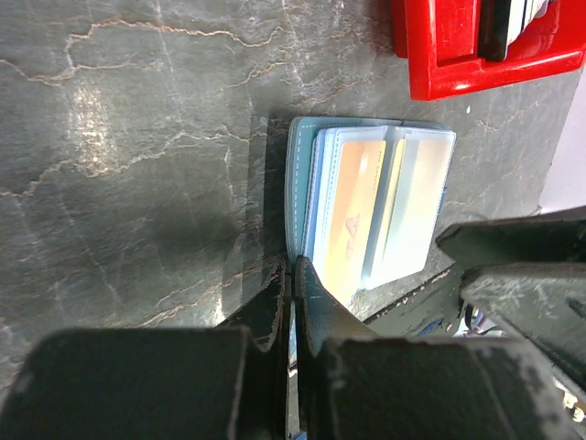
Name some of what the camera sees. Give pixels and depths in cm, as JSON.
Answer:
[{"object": "card holder", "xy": [366, 205], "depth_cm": 17.5}]

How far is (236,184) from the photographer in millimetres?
136

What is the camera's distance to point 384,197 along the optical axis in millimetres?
188

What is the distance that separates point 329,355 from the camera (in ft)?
0.12

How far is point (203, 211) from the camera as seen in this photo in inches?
5.06

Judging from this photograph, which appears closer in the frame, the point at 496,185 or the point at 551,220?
the point at 551,220

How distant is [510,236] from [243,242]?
116 millimetres

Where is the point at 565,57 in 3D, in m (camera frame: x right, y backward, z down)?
(0.111, -0.147, -0.068)

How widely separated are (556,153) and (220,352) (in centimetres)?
77.8

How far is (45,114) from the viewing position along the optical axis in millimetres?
87

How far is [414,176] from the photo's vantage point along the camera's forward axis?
0.20 metres

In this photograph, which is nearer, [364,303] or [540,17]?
[540,17]

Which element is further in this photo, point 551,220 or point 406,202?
point 406,202

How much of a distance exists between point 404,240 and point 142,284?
15.0 centimetres

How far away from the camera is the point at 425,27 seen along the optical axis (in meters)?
0.14

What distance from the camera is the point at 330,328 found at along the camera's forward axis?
0.261ft

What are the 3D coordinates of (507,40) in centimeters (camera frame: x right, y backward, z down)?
(8.3, -14.1, -7.2)

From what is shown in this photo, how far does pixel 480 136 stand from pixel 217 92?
0.897 ft
